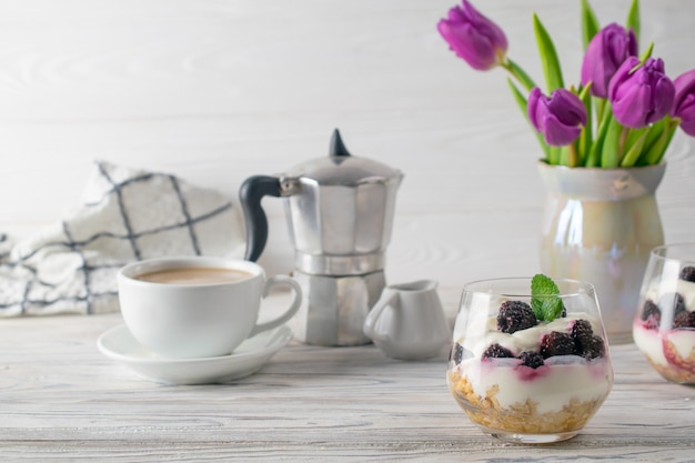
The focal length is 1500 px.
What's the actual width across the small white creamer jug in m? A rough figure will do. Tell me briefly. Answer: The small white creamer jug: about 0.07 m.
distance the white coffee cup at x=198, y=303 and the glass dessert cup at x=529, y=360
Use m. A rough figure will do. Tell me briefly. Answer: Around 0.28 m.
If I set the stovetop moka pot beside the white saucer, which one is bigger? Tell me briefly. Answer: I'd go with the stovetop moka pot.
